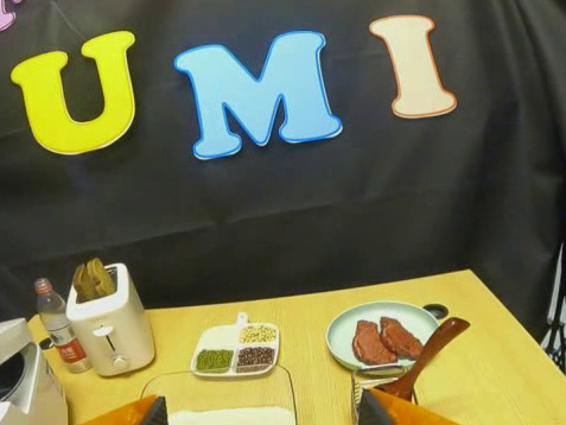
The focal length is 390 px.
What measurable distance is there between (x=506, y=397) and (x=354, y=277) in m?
0.54

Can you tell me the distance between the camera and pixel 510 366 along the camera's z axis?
481 mm

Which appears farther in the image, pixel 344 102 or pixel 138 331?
pixel 344 102

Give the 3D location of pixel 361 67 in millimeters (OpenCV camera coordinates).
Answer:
(186, -387, 825)

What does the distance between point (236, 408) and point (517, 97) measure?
1018mm

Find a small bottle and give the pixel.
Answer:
(62, 338)

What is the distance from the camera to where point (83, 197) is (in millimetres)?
810

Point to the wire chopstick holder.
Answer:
[361, 414]

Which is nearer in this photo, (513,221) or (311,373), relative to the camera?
(311,373)

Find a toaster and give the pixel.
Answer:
(110, 329)

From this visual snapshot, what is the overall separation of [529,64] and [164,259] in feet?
3.65

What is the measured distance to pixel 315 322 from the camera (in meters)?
0.71

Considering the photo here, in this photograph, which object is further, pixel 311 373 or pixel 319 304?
pixel 319 304

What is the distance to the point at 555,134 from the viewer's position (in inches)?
30.80

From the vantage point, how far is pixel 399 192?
0.89 meters

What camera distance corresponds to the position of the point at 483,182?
878mm

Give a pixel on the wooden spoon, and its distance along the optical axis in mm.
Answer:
[428,355], 384 mm

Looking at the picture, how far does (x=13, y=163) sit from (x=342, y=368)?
88.0 cm

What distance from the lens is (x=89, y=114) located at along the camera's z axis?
30.10 inches

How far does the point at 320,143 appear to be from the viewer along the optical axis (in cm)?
85.7

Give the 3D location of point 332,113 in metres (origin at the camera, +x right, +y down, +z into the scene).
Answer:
(0.115, -0.257, 0.846)
